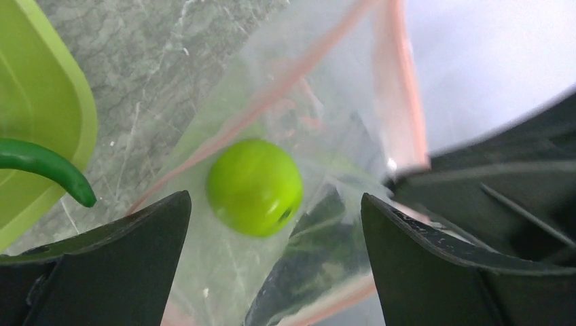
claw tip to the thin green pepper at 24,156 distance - 13.0 cm.
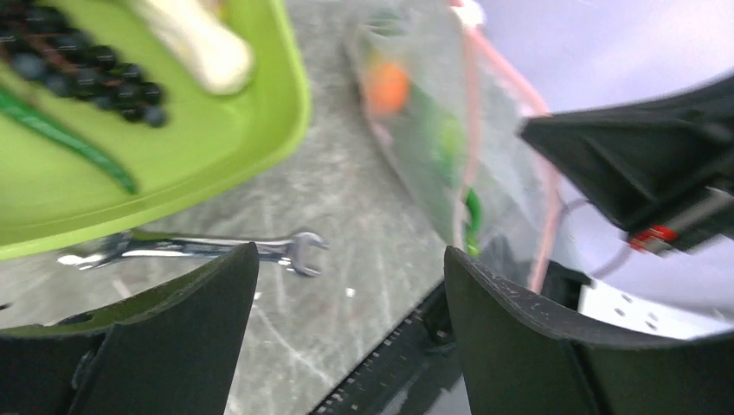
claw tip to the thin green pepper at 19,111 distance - 27.3 cm.
